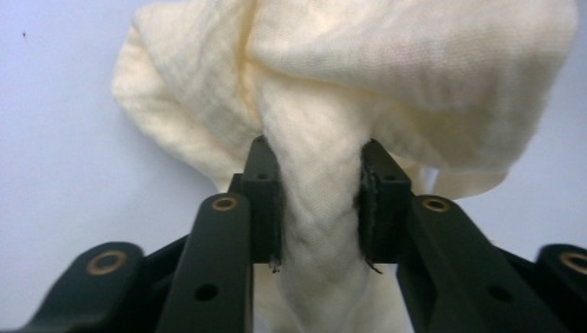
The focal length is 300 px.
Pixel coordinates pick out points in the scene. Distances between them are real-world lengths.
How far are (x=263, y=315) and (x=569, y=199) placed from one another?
0.535 ft

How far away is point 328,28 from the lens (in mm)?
92

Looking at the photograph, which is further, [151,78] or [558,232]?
[558,232]

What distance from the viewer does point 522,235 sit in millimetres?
146

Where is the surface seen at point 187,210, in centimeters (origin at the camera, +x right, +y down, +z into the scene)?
(-4.8, 2.0, 13.7)

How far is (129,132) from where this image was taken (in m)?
0.143

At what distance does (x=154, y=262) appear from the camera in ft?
0.213

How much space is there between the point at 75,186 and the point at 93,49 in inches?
2.78

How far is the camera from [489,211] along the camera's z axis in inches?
5.81

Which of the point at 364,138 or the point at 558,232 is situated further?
the point at 558,232

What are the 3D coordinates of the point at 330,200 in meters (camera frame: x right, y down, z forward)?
(0.011, 0.010, 0.089)

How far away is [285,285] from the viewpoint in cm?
9.6

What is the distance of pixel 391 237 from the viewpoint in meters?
0.082

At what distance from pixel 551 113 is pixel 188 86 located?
189mm

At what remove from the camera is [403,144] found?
0.106 m

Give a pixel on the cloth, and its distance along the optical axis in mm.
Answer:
(326,139), 93 mm

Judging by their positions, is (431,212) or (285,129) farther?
(285,129)

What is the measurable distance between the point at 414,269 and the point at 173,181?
0.360 feet
